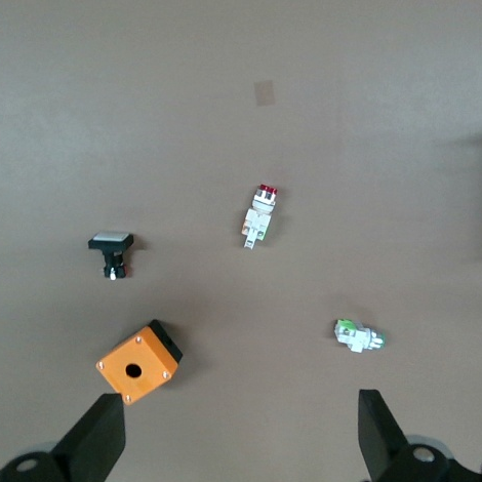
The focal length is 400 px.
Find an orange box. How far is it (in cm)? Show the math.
Position in the image: (144, 363)
Edge pixels: (112, 386), (171, 341)
Span in the image = √((171 - 112)² + (386 - 341)²) = 74 px
Physical span ≈ 9.5 cm
Distance = focal length × physical span / span in the image = 400 × 9.5 / 74 = 51.4 cm
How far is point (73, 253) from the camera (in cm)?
55.5
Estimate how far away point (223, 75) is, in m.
0.502
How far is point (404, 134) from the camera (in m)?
0.509
